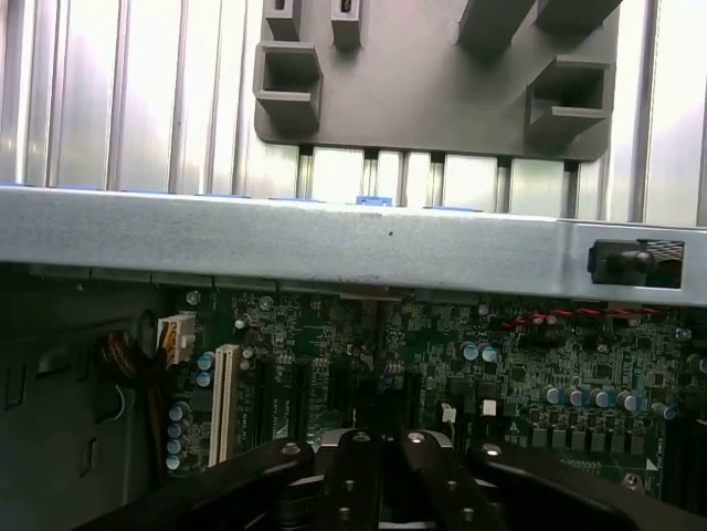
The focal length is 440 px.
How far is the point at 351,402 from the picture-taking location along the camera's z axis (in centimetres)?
24.2

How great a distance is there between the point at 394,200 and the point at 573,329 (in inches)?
4.88

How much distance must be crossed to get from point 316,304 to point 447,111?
0.454ft

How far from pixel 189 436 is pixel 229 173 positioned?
0.157m

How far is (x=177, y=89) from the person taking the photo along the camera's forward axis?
0.272m

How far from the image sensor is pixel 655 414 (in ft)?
0.771

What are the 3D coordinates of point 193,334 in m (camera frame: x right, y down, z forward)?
(-0.089, 0.036, 0.245)

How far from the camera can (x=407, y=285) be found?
93 millimetres

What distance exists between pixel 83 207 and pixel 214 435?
174mm

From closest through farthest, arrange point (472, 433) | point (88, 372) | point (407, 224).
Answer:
1. point (407, 224)
2. point (88, 372)
3. point (472, 433)

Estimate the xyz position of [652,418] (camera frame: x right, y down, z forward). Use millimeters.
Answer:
(164, 81, 235)

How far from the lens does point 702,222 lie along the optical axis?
25.3 cm

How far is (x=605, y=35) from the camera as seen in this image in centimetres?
25.6

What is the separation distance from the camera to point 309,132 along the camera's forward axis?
0.262 meters

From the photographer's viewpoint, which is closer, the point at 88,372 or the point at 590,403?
the point at 88,372

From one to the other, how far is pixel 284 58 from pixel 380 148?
0.242 ft

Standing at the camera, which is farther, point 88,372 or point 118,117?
point 118,117

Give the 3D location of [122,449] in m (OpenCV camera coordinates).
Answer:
(-0.115, 0.089, 0.216)

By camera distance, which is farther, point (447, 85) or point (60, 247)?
point (447, 85)

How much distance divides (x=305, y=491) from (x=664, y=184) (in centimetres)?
27.1

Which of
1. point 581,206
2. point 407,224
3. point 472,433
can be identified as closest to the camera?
point 407,224

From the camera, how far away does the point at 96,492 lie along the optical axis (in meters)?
0.197

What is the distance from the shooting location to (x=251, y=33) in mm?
271
